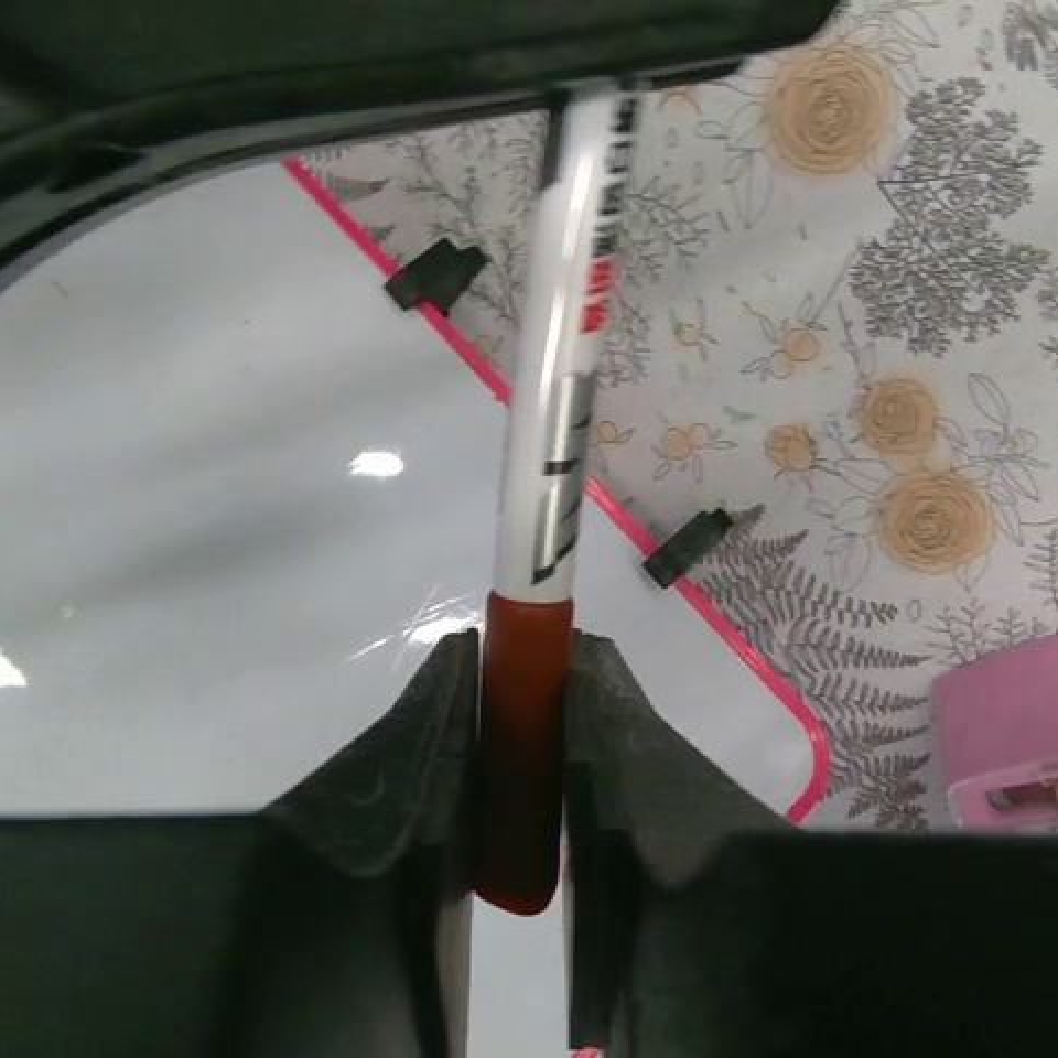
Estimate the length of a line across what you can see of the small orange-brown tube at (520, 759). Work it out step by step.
True size ≈ 3.8 cm
Edges: (512, 911), (529, 605)
Size in pixels = √((529 - 512)² + (911 - 605)²) = 306 px
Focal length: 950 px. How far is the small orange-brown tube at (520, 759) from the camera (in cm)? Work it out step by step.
Depth = focal length · true size / size in pixels = 950 · 3.8 / 306 = 11.8 cm
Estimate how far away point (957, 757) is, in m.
0.316
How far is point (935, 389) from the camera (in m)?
0.329
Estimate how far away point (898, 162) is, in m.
0.309
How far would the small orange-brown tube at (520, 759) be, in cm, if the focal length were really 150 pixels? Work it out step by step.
Depth = focal length · true size / size in pixels = 150 · 3.8 / 306 = 1.9 cm
